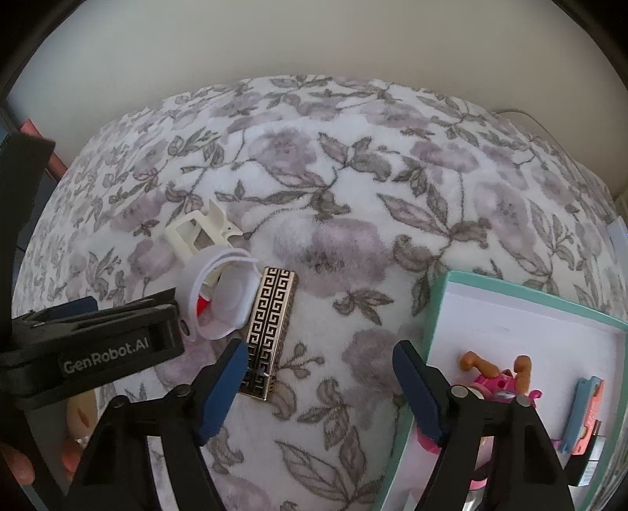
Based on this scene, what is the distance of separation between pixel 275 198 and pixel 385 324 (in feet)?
0.413

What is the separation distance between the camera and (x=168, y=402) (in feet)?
0.195

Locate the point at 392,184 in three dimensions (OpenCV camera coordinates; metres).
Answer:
(0.060, -0.074, 0.180)

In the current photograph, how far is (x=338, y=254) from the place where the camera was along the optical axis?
157mm

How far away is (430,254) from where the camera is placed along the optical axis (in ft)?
0.475

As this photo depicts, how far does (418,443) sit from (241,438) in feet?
0.369

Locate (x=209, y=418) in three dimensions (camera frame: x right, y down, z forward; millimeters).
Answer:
(-34, 44, 61)

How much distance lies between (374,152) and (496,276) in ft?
0.472

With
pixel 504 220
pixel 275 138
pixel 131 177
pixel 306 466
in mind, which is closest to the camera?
pixel 306 466

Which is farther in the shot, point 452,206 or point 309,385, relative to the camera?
point 452,206

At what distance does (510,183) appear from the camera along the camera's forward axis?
0.172 meters

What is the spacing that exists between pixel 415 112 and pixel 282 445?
13.30 inches

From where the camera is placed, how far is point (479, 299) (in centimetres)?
13.8

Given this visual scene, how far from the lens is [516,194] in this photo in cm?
16.4

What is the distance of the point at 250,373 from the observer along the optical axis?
0.130m

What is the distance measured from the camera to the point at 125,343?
6.1 centimetres

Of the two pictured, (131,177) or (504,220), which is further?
(131,177)
